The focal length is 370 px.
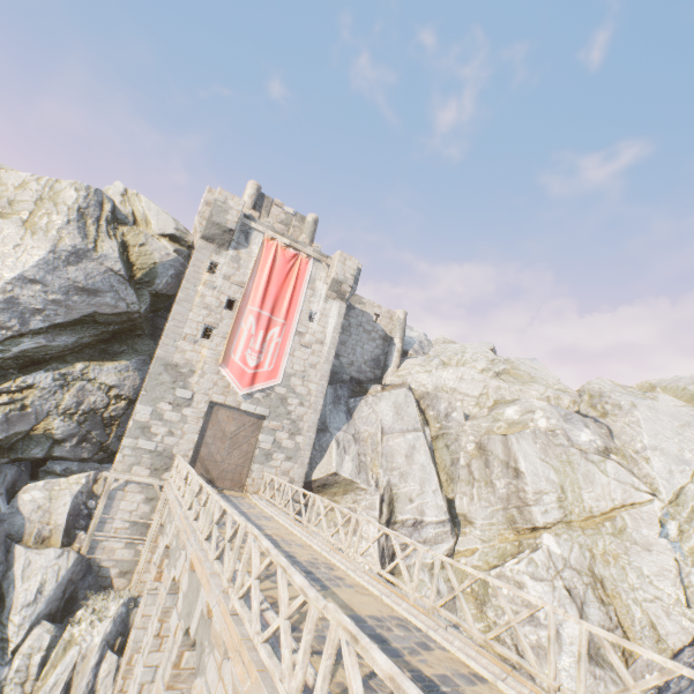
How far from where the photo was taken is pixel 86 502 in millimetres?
16103

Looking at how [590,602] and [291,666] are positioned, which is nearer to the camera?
[291,666]

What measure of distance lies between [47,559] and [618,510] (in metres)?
24.5

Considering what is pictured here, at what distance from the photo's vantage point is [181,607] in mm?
8840

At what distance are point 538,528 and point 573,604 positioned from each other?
3224 millimetres

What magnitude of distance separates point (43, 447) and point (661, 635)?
26234 millimetres

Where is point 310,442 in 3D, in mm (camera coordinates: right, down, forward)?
(-2068, 5353, 20436)

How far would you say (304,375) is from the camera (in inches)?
824

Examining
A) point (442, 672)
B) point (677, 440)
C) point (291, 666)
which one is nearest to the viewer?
point (291, 666)

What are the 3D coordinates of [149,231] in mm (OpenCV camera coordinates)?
(-11410, -6643, 21379)

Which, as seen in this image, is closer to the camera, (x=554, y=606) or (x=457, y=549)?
(x=554, y=606)

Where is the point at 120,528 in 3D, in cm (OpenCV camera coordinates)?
(-973, 780, 1562)

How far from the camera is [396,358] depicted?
2741cm

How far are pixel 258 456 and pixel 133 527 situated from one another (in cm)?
604

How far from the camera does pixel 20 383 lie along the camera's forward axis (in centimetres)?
1493

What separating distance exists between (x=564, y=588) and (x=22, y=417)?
949 inches

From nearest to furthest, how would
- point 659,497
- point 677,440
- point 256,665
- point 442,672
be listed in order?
point 256,665
point 442,672
point 659,497
point 677,440

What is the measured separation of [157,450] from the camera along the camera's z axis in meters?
16.8

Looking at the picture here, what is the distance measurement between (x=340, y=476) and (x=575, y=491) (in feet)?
40.1

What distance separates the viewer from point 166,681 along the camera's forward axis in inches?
313

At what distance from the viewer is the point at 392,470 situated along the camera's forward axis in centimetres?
2165

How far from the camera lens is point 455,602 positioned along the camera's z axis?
18062 millimetres

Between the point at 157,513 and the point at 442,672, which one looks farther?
the point at 157,513
